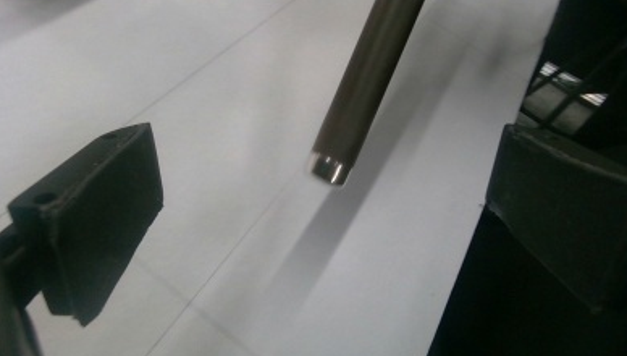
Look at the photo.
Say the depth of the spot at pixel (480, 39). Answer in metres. 0.325 metres
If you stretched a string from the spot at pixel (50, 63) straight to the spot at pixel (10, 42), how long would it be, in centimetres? 2.7 centimetres
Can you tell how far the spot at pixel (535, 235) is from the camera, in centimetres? 7.6 centimetres
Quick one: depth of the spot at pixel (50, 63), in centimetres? 19.8 centimetres
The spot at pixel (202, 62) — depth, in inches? 9.0 inches
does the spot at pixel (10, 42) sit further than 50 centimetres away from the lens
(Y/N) N
